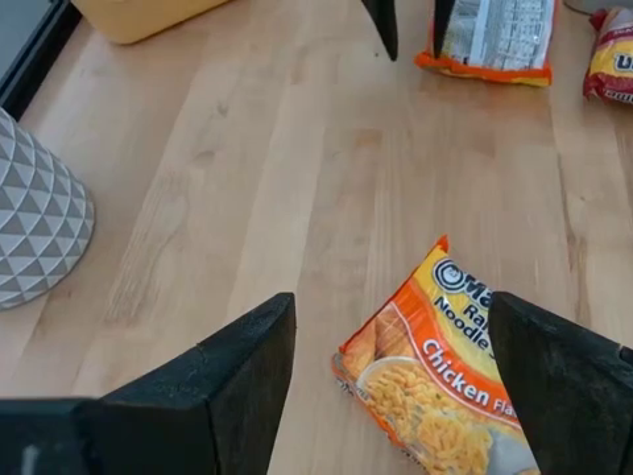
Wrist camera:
Query: How much further along its pointing direction must the tool tip go to reach the level of the packet located at (413, 363)? No need to be exact.
Result: 104 millimetres
Query: Does the yellow bin located at (129, 20) lie closer than 950 millimetres to the tips of the claw?
Result: yes
Query: How far across, left or right, is the packet located at (413, 363) from the jaws? No need to be exact.
Result: right 21 millimetres
